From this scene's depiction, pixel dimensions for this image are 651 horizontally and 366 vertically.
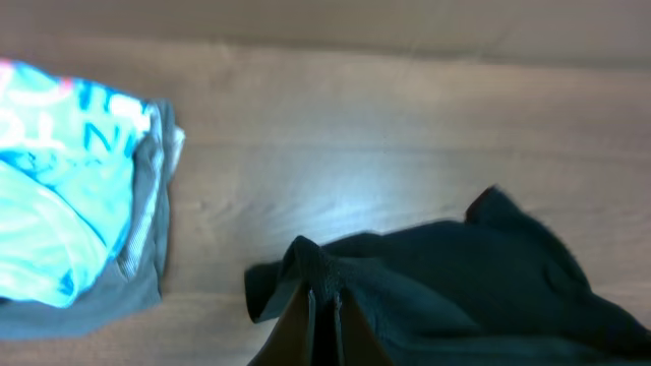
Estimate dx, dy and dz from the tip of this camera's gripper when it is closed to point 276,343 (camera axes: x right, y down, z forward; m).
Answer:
(-0.009, -0.004, -0.034)

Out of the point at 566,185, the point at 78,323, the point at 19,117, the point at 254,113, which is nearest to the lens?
the point at 19,117

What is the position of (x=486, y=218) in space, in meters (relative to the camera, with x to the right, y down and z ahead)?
(0.240, 0.052, 0.495)

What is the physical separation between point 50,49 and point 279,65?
13.02 inches

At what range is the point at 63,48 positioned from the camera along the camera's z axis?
0.479 metres

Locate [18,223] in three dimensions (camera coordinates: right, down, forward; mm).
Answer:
(-283, 36, 301)

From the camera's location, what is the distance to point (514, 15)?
48.1 centimetres

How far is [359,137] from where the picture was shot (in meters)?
0.511

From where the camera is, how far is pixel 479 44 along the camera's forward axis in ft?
1.785

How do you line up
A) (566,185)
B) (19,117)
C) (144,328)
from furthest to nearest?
(566,185)
(144,328)
(19,117)

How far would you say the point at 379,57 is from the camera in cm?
54.6

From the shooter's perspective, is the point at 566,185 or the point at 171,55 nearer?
the point at 171,55

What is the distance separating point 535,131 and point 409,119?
22.4cm

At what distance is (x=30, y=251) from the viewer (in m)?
0.302

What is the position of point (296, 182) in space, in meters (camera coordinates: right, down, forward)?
(-0.044, -0.002, 0.483)

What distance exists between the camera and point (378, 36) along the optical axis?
0.516m

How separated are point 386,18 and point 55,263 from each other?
1.627 ft

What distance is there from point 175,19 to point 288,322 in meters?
0.519

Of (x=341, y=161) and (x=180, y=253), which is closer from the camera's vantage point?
(x=180, y=253)

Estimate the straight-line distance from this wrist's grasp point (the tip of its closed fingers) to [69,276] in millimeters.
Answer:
337

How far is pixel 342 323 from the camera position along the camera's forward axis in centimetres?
6.9

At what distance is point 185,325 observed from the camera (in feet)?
1.390

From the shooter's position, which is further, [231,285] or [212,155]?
[212,155]

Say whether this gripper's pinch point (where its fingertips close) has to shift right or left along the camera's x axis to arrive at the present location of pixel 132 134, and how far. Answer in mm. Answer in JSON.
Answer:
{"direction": "left", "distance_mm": 207}

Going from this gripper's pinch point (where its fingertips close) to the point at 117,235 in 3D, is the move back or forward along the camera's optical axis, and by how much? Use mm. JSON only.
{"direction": "forward", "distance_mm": 255}

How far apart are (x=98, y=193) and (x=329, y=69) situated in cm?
36.2

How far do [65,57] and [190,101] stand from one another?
0.623 ft
